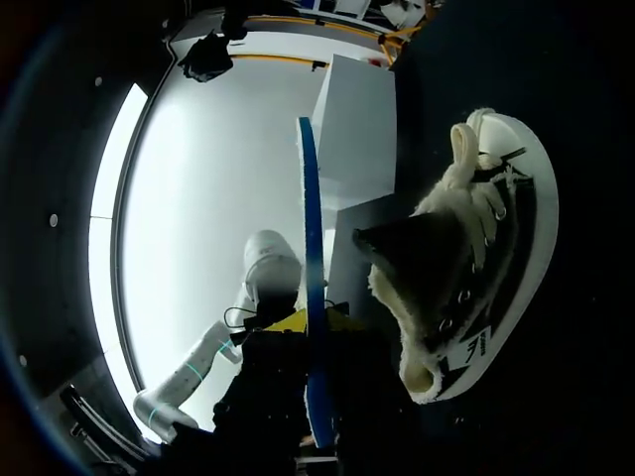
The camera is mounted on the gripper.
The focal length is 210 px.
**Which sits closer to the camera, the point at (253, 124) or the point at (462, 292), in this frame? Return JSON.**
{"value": "point at (462, 292)"}

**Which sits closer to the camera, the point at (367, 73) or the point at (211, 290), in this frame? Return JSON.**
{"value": "point at (367, 73)"}

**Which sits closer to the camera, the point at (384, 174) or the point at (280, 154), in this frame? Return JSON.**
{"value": "point at (384, 174)"}

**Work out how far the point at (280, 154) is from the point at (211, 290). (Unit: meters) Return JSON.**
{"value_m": 1.19}

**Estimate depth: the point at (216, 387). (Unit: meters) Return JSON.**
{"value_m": 1.42}

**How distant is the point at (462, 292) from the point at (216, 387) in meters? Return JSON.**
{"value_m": 2.20}

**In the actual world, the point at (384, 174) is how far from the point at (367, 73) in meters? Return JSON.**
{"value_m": 0.23}

